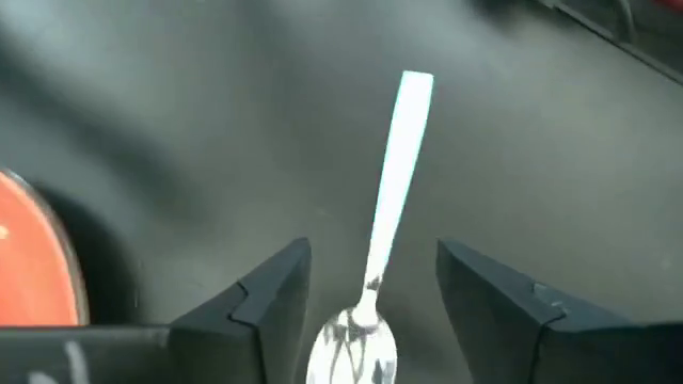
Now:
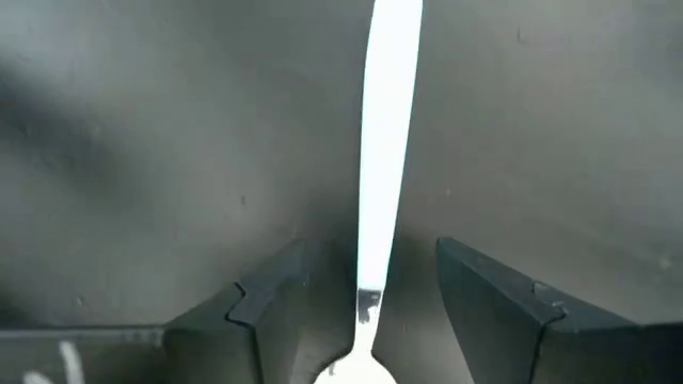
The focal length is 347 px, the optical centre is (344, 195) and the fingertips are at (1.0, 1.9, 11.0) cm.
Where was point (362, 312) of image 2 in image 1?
[368, 282]
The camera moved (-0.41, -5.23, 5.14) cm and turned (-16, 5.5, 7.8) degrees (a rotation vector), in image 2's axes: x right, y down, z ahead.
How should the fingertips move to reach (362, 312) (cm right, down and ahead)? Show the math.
Match in image 1: (368, 282)
Lens distortion: small
With the camera's turn undone = (368, 282) rotated by (16, -5.5, -7.8) degrees = (339, 182)
Shift in y = 182 - 312 = -130 px
Pixels from centre = 182 - 195 = -13 px
Depth = (focal length * move down - pixels from centre * move ahead) / shift = (347 * (-5.23) - (-13) * 5.14) / (-130) = (-1814.81 - (-66.82)) / (-130) = -1747.99 / (-130) = 13.4 cm
Right of the camera = (x - centre x) * depth / focal length = (362 - 344) * 13.4 / 347 = 0.7 cm
Down from the camera = (y - centre y) * depth / focal length = (312 - 195) * 13.4 / 347 = 4.5 cm
From the fingertips = (right, down, depth) - fingertips = (0.7, 4.5, 13.4) - (1.0, 1.9, 11.0) = (-0.3, 2.6, 2.4) cm
If I closed now, would that point be between the fingertips? no
